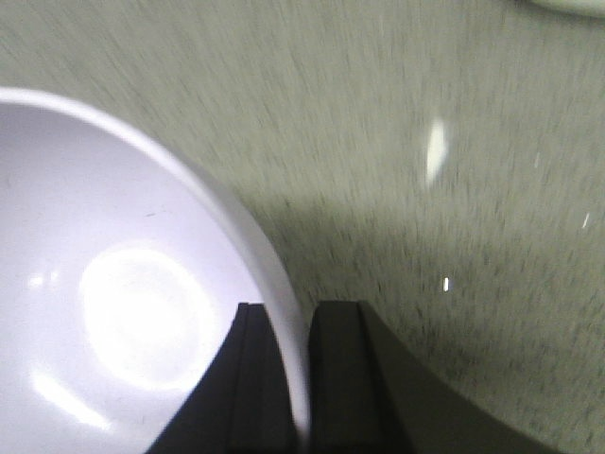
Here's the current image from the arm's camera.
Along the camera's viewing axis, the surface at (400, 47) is 32.9 cm out.
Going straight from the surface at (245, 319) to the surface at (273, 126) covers 22.2 cm.
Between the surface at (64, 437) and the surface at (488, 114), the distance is 29.0 cm.
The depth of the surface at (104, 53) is 33.3 cm.
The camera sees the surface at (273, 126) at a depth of 31.2 cm.
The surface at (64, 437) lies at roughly 15.3 cm from the camera.
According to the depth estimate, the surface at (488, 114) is 31.1 cm from the camera.
